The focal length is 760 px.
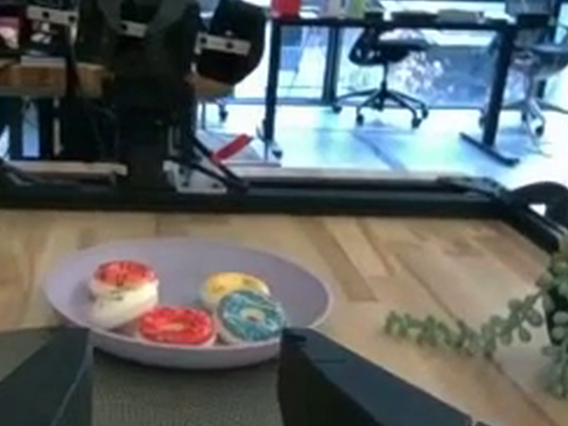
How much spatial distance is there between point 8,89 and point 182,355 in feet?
4.613

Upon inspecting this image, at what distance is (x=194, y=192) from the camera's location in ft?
2.508

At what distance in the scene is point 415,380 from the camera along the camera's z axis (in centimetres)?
48.6

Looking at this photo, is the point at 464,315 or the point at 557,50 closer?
the point at 464,315

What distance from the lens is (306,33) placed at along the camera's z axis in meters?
4.667

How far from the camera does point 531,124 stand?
15.973 feet

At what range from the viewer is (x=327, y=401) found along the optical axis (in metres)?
0.092

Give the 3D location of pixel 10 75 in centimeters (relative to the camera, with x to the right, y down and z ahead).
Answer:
(-62.2, -31.6, 165.8)

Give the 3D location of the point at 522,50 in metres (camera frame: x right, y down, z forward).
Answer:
(1.338, -0.938, 4.777)

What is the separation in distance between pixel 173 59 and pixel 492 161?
4.075 m

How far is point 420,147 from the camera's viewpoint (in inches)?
178.99

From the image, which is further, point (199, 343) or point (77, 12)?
point (77, 12)

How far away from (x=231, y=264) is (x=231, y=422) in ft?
0.653

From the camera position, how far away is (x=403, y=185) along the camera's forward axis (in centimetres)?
85.6

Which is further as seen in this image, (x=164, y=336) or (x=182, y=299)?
(x=182, y=299)

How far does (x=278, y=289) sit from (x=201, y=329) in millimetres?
104

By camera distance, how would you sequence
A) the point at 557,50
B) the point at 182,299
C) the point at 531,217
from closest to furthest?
1. the point at 182,299
2. the point at 531,217
3. the point at 557,50

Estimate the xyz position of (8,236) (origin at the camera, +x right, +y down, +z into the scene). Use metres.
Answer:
(-0.248, 0.020, 0.651)

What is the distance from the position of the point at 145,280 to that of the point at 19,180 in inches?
10.47

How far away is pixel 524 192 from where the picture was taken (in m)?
0.817

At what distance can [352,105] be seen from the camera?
4828 millimetres

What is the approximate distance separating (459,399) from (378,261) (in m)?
0.220

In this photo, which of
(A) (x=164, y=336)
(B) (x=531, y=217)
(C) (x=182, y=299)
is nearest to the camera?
(A) (x=164, y=336)
